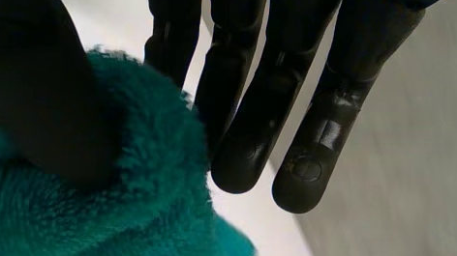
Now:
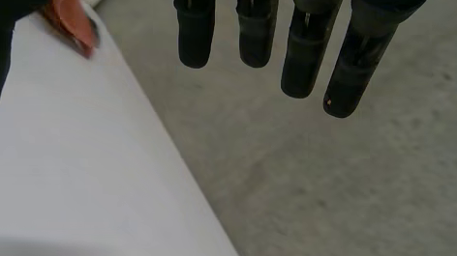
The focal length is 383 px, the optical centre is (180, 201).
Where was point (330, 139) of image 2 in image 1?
[405, 90]
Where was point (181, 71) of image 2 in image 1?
hidden
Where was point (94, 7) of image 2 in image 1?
out of view
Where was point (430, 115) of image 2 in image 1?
out of view
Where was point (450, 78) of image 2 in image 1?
out of view
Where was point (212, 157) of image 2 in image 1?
hidden
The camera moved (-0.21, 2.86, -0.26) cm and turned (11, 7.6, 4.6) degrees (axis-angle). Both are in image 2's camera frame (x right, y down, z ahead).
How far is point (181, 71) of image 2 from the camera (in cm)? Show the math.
In image 1: hidden, so can't triangulate
Estimated depth ≈ 79.9 cm
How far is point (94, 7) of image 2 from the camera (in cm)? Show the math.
In image 1: out of view, so can't triangulate
Estimated depth ≈ 92.8 cm
